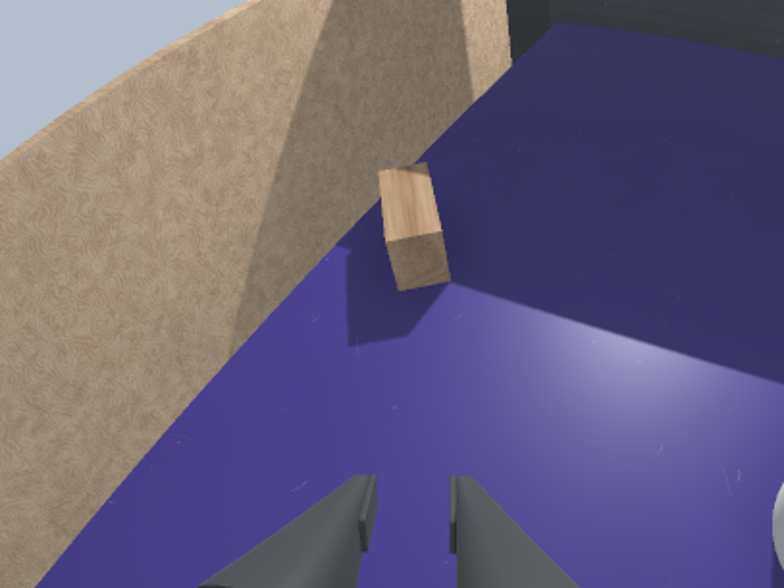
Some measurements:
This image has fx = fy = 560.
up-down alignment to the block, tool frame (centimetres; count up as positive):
5
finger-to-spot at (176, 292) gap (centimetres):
37
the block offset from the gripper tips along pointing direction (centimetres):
26
